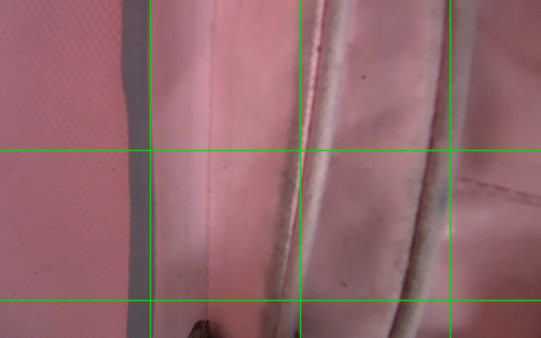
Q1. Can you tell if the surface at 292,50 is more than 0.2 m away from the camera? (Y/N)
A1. N

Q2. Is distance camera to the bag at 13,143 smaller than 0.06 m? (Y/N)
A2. N

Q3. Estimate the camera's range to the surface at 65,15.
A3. 0.082 m

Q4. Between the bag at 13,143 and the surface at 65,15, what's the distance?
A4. 0.042 m

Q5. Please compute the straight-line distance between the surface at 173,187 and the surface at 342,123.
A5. 0.052 m

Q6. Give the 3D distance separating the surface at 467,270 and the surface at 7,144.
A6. 0.144 m

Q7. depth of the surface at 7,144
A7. 0.088 m

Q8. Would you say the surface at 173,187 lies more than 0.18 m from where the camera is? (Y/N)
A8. N

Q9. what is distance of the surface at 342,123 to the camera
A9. 0.080 m

